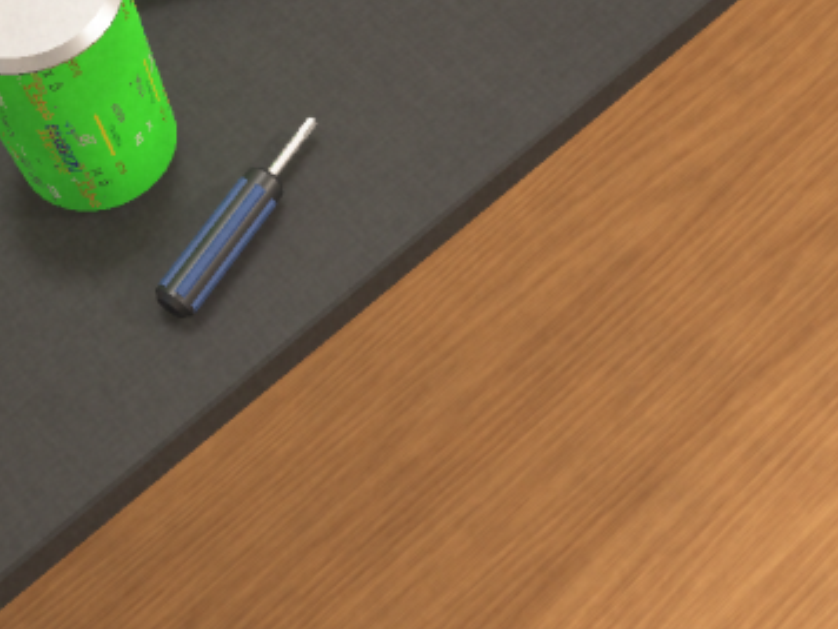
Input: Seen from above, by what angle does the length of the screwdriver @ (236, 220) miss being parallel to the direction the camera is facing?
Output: Approx. 29°.
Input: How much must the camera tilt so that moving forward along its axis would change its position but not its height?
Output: Approx. 66°.
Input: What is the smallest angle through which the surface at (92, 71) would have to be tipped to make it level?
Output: Approx. 90°.
